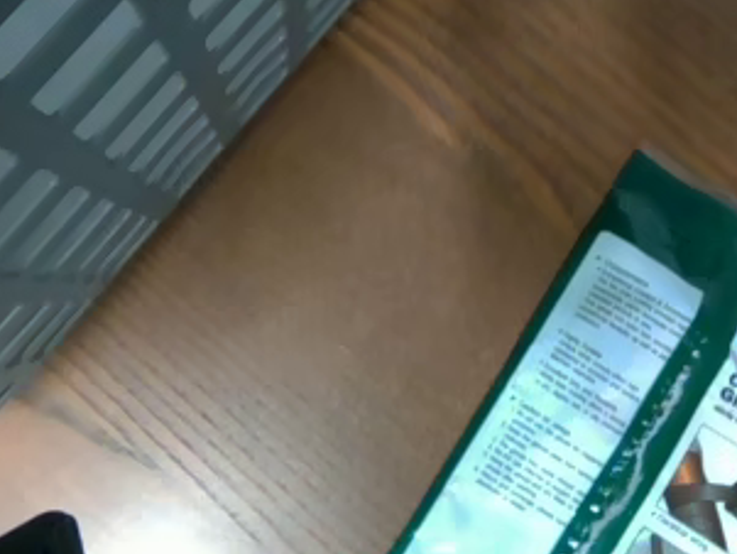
The depth of the surface at x=346, y=486 is 32.8 cm.
The depth of the surface at x=138, y=520 is 32.9 cm.
The depth of the surface at x=346, y=339 is 33.4 cm.
The depth of the surface at x=177, y=99 is 20.9 cm.
The depth of the surface at x=96, y=425 is 33.2 cm.
